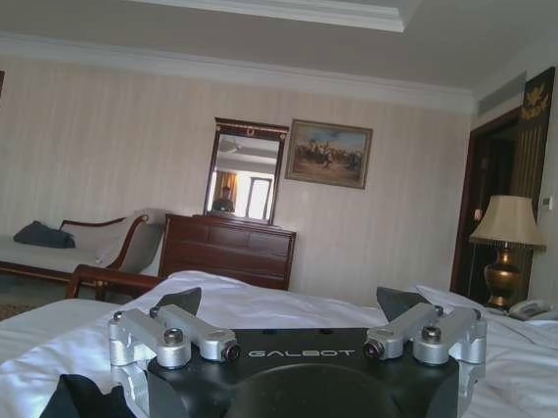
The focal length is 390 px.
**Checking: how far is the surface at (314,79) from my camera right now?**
3.85 m.

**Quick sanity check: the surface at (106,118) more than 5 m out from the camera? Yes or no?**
No.

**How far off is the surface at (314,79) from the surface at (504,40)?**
1.64 m.

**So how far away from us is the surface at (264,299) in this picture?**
1.54 m.

